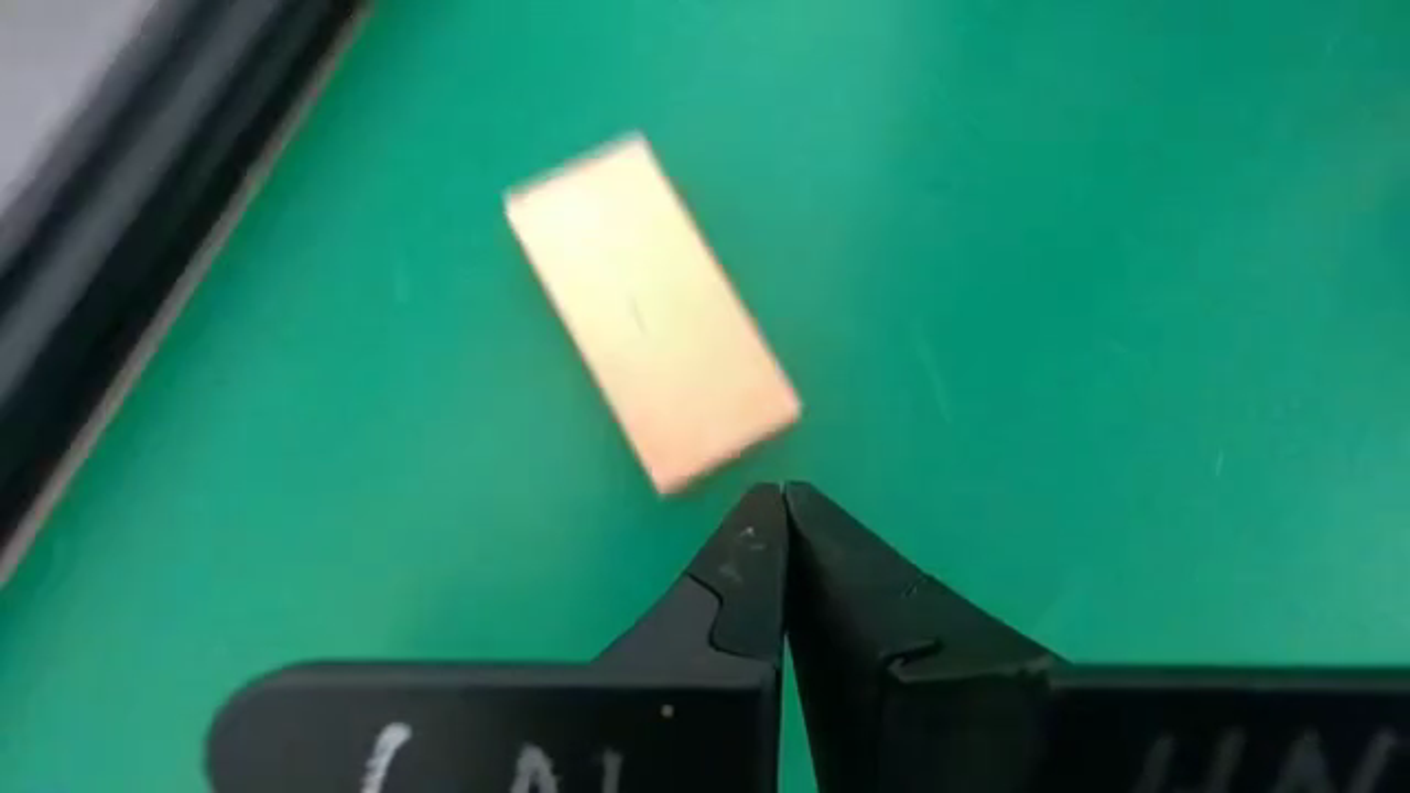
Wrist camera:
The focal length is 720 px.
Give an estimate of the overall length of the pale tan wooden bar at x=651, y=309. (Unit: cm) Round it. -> 6 centimetres.
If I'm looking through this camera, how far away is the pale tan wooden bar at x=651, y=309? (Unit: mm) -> 130 millimetres.
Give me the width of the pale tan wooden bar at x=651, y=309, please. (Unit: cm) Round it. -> 3 centimetres.
